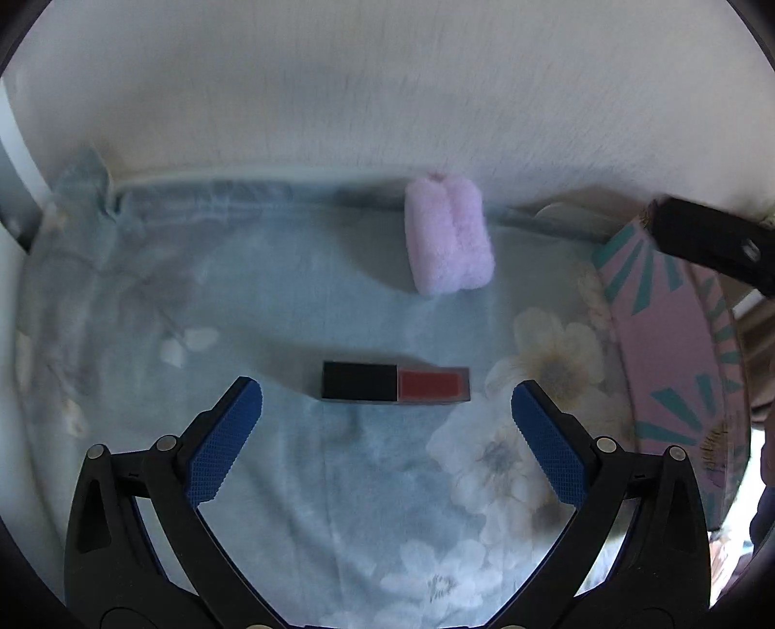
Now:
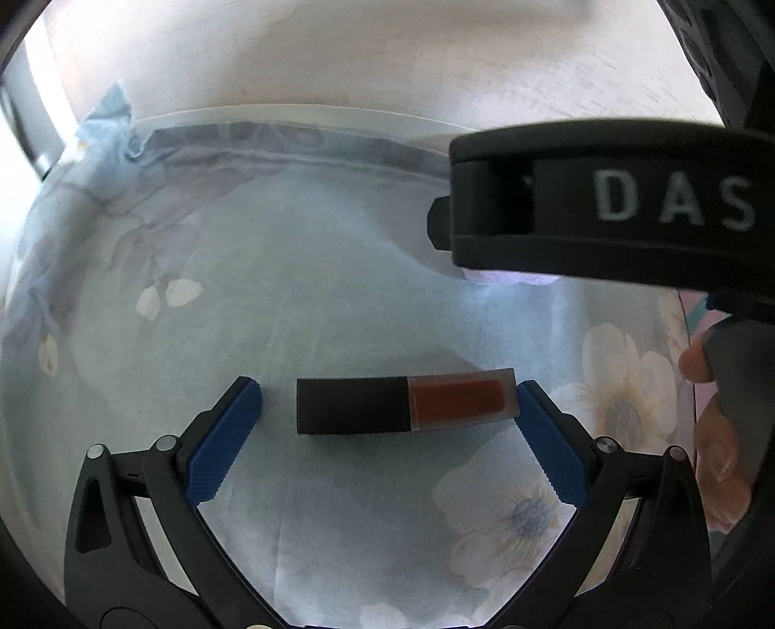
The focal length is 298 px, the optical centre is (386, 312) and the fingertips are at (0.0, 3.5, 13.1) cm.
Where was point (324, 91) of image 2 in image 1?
[291, 151]
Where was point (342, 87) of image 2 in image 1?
[307, 146]
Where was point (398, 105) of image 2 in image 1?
[352, 157]
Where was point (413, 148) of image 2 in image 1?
[367, 192]
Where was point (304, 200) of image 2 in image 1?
[283, 242]
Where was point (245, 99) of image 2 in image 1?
[220, 159]
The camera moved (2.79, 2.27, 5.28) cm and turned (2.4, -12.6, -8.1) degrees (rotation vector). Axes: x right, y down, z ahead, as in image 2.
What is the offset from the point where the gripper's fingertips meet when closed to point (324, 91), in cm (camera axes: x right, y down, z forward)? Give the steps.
In image 1: (291, 151)
Lens distortion: too large to triangulate
Depth by eye: about 14.7 cm
Right of the camera: about -4.0 cm
Down from the camera: about -14.0 cm
Offset = (right, down, depth) - fingertips = (-4.0, -14.0, 14.7) - (0.0, 3.5, 13.1) = (-4.0, -17.5, 1.6) cm
Would closing now pinch that exact spot? no
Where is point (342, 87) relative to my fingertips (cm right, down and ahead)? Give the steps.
In image 1: (307, 146)
Lens distortion: too large to triangulate
Depth by eye: about 14.4 cm
Right of the camera: about -2.7 cm
Down from the camera: about -14.0 cm
Offset = (right, down, depth) - fingertips = (-2.7, -14.0, 14.4) - (0.0, 3.5, 13.1) = (-2.7, -17.5, 1.3) cm
Would closing now pinch that exact spot? no
